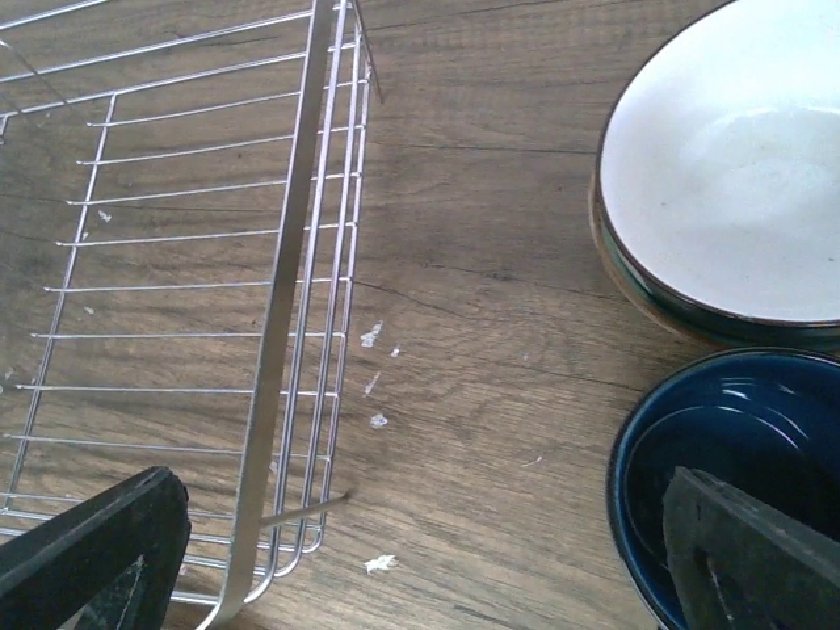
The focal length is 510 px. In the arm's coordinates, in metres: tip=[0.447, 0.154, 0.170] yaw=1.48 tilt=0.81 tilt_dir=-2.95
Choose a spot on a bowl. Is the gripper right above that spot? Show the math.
Bowl: at (744, 416)
Going straight down, the gripper lands at: (517, 494)
Offset right in the picture ~ 0.095 m
Offset up in the picture ~ 0.031 m
Picture right, in the arm's axes = (cos(yaw), sin(yaw)) = (cos(1.48), sin(1.48)) = (0.091, 0.996)
Picture up, in the arm's axes = (-sin(yaw), cos(yaw)) = (-0.996, 0.091)
Move = offset right * picture right + offset up * picture up = 0.095 * (0.091, 0.996) + 0.031 * (-0.996, 0.091) = (-0.022, 0.097) m
Goal = tip + move = (0.447, 0.154) + (-0.022, 0.097) = (0.425, 0.251) m
Length of the move = sqrt((-0.022)**2 + 0.097**2) = 0.099 m
Lined up (within 0.02 m)? 0.099 >= 0.02, so no
